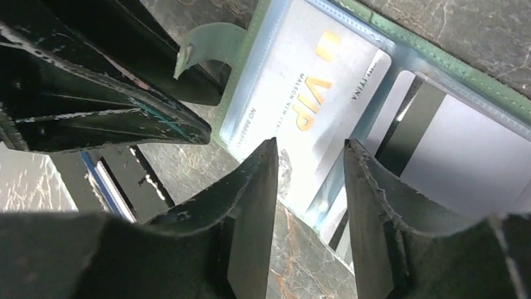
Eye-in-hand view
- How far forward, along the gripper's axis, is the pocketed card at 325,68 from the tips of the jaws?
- 1.1 in.
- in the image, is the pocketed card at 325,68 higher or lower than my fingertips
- Higher.
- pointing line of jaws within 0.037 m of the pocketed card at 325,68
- Yes.
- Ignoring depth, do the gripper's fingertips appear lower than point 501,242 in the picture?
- No.
